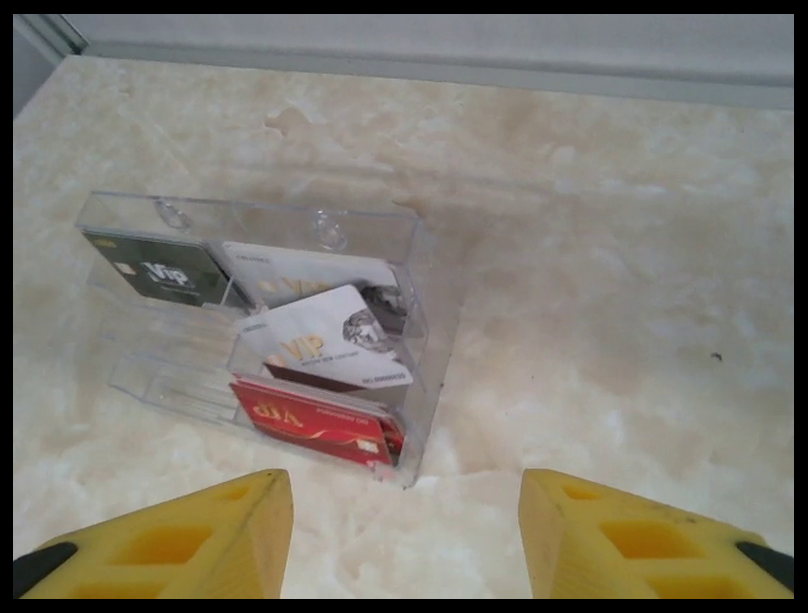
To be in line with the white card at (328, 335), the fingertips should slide 34 mm to the left.
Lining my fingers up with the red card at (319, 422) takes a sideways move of 41 mm to the left.
